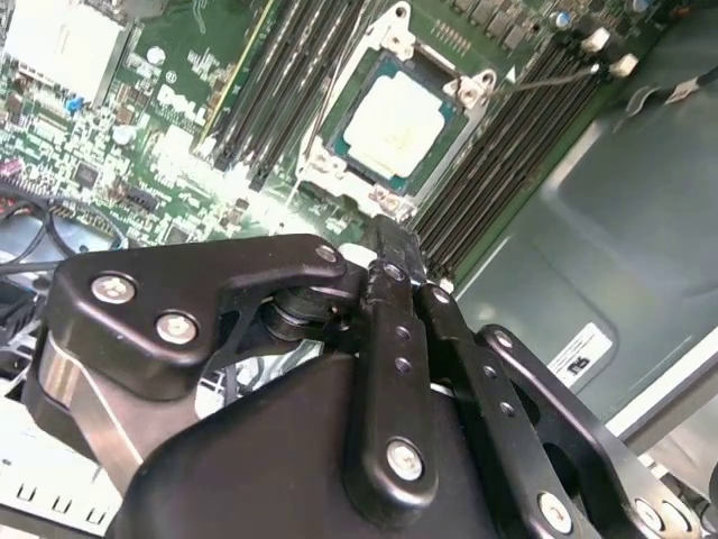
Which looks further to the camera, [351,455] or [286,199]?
[286,199]

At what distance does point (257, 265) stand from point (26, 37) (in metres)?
0.207

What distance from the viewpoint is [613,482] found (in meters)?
0.089

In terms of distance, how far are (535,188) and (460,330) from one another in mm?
173

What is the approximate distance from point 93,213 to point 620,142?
292mm

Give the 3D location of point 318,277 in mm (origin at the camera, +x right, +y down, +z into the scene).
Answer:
(-10, 3, 111)

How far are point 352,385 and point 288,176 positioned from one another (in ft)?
0.619

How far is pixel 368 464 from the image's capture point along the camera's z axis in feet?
0.202

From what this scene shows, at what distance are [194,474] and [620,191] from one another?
21.6cm

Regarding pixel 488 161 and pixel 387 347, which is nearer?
pixel 387 347

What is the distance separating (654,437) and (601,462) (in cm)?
6.4

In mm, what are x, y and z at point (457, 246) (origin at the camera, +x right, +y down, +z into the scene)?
(62, -12, 275)

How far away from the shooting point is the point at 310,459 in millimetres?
66

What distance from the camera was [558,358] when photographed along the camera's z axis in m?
0.185

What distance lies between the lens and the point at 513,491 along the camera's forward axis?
2.73 inches

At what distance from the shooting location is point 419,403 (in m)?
0.077

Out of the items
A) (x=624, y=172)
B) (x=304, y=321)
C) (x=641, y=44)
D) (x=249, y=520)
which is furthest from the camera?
(x=641, y=44)

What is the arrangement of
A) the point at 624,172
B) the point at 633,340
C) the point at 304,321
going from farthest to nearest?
the point at 624,172 > the point at 633,340 > the point at 304,321

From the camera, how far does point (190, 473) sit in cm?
5.6

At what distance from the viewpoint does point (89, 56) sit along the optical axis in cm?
21.5

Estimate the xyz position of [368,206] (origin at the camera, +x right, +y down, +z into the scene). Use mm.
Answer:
(6, -34, 252)

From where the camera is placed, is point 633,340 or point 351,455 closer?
point 351,455

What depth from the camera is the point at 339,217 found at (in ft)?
0.868
